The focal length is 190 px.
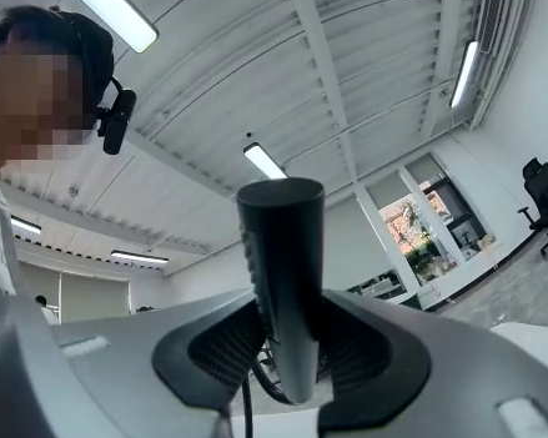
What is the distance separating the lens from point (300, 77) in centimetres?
151.1

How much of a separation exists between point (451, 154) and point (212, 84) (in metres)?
4.15

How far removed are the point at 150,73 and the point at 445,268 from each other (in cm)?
458.3

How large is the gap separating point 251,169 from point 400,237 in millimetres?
2813

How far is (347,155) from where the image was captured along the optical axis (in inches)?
103.69

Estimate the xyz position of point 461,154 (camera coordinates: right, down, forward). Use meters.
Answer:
(3.595, -1.185, 2.423)

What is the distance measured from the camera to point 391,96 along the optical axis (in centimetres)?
190.7

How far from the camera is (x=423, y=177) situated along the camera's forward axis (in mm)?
2914

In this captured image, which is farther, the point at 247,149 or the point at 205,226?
the point at 205,226

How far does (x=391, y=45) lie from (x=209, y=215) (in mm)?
3571

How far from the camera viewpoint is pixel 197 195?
106.38 inches

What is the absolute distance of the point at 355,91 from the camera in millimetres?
1772

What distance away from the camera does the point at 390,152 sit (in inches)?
118.61

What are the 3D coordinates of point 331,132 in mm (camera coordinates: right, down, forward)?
(773, -1178, 2303)

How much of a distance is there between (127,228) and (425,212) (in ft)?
17.36

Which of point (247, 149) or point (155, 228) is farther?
point (155, 228)

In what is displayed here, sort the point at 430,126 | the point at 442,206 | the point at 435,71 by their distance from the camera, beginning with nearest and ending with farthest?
the point at 435,71 < the point at 430,126 < the point at 442,206

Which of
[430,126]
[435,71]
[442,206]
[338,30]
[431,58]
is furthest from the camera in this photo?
[442,206]

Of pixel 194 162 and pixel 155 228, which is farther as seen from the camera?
pixel 155 228

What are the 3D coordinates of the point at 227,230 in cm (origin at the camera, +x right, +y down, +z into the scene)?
(-99.5, 24.8, 402.3)

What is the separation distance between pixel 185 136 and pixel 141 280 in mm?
4467

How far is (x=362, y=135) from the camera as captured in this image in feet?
8.16

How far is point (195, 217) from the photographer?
10.594 ft
